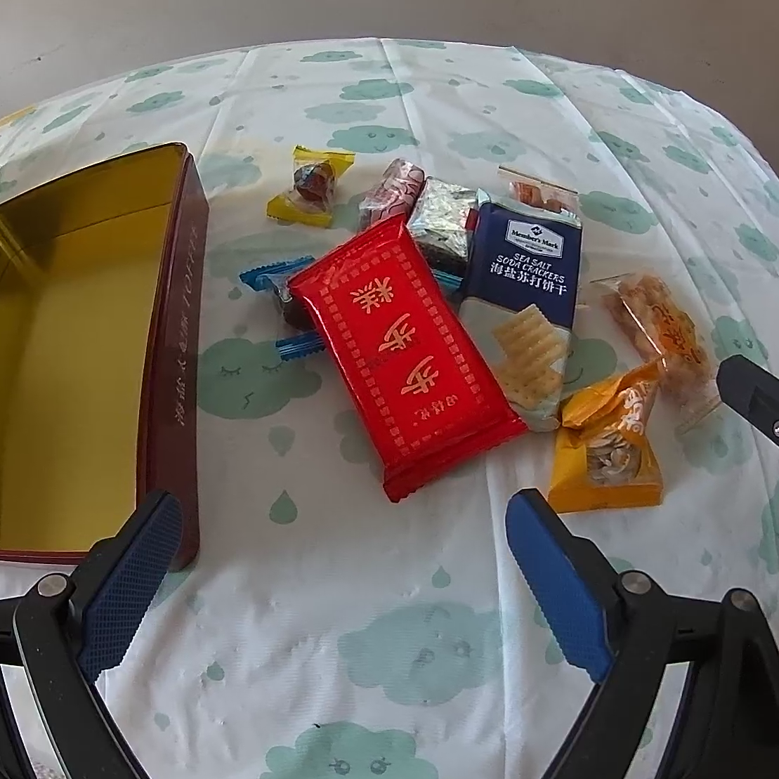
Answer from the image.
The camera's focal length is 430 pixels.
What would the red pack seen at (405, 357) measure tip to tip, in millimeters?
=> 109 millimeters.
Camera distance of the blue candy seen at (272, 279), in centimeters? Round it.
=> 21 centimeters.
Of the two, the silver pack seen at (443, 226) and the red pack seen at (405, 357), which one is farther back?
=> The silver pack.
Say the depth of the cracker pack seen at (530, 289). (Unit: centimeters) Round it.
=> 19 centimeters.
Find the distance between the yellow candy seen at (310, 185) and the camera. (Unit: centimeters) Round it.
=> 24 centimeters.
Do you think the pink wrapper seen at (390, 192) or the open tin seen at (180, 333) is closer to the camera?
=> The open tin.
